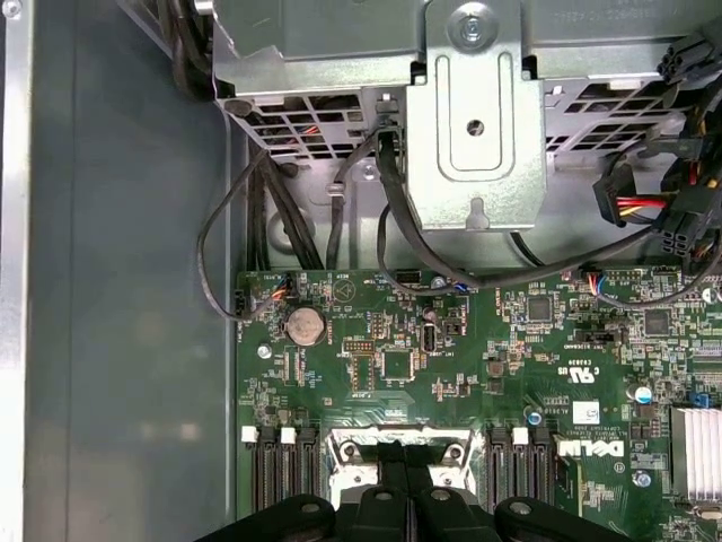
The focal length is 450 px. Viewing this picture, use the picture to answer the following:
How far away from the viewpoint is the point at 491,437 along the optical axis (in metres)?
0.23

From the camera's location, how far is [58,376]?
12.1cm

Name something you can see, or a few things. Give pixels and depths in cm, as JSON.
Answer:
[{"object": "coin battery", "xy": [306, 328], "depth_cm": 23.7}, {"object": "grey drive cage", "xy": [474, 113], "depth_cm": 15.7}]

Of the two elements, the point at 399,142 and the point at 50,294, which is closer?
the point at 50,294

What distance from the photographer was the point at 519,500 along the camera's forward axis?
106 millimetres

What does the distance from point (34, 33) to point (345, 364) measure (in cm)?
18.4

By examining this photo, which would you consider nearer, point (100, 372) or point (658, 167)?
point (100, 372)

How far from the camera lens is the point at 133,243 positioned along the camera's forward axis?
0.16 metres

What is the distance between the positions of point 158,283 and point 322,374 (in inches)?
3.98

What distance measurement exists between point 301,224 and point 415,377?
10.6cm

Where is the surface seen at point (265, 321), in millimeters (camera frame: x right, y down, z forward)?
(-52, 24, 245)

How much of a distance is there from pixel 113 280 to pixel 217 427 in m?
0.11

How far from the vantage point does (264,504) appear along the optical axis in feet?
0.79

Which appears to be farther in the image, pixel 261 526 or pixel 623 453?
pixel 623 453

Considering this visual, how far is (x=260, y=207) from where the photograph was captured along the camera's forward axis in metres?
0.26

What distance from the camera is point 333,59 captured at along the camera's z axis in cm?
16.4

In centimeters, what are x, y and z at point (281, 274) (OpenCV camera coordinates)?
(-4.4, -0.1, 24.5)

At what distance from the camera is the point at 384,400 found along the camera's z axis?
23.7cm
